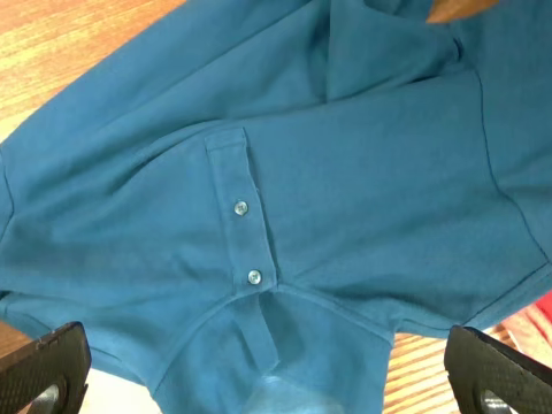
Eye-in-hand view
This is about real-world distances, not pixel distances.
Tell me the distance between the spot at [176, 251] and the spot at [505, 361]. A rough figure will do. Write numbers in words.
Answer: eleven inches
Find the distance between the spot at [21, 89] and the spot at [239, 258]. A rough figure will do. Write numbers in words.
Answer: eleven inches
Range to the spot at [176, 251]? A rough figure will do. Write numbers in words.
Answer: thirteen inches
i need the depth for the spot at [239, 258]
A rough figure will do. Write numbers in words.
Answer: thirteen inches
